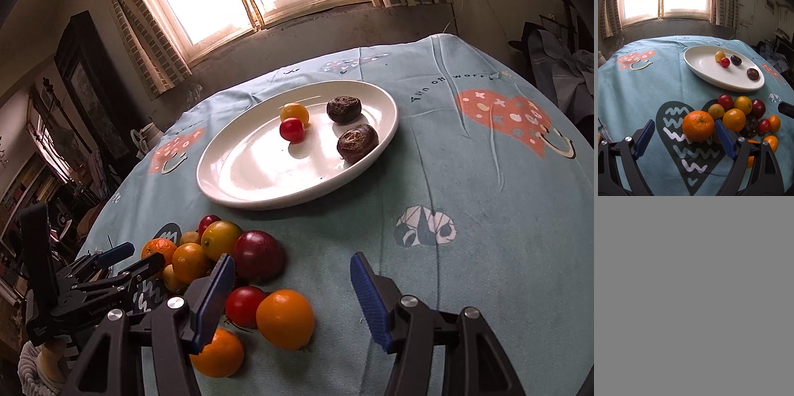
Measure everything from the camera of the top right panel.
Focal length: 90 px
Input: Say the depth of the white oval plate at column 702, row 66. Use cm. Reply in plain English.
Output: The depth of the white oval plate at column 702, row 66 is 25.2 cm.
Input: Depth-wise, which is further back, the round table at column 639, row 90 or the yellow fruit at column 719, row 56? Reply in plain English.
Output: Of the two, the round table at column 639, row 90 and the yellow fruit at column 719, row 56, the farther is the yellow fruit.
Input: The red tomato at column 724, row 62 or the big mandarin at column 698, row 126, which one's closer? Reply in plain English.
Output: Between the big mandarin at column 698, row 126 and the red tomato at column 724, row 62, the one that comes first in depth is the big mandarin.
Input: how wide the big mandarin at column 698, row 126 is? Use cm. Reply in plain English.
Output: Width-wise, the big mandarin at column 698, row 126 comes in at 4.3 cm.
